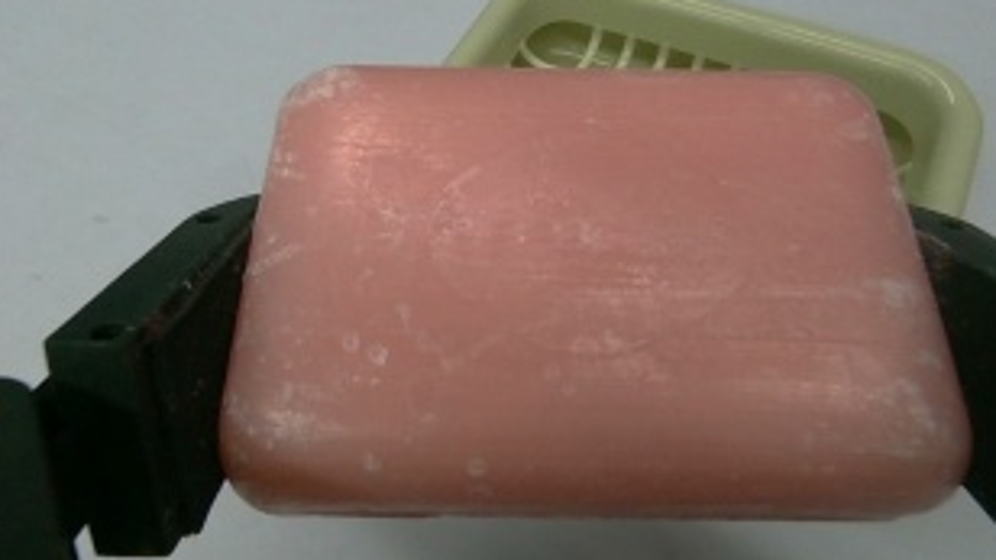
Query: Seen from the camera, does the pale green slatted soap dish at (573, 17) have to move closer or farther to get over to the pink soap bar?
Result: closer
Query: Given a maximum jaw aperture of 1 inch, is the pink soap bar too wide to be grasped between the jaws? (Y/N)
Result: Y
Query: To put the pink soap bar at the pale green slatted soap dish at (573, 17), which way in the frame must it move? Answer with up or down.
Result: up
